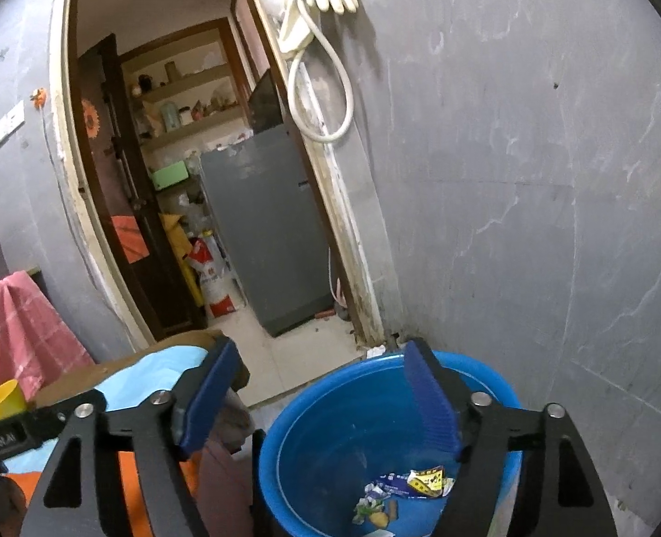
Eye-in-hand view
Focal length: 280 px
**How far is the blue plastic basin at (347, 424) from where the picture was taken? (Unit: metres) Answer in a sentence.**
From the lens, the blue plastic basin at (347, 424) is about 0.362 metres away.

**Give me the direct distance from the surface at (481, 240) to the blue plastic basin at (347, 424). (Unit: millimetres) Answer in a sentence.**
The surface at (481, 240) and the blue plastic basin at (347, 424) sit about 418 millimetres from each other.

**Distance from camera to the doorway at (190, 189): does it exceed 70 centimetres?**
Yes.

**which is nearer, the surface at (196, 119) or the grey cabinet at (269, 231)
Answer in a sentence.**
Of the two, the surface at (196, 119) and the grey cabinet at (269, 231), the one nearest the camera is the grey cabinet at (269, 231).

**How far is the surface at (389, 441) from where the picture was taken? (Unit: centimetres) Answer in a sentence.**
From the viewpoint of this photo, the surface at (389, 441) is 38.0 centimetres away.

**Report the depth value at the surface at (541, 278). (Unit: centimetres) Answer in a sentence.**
The surface at (541, 278) sits 39.1 centimetres from the camera.

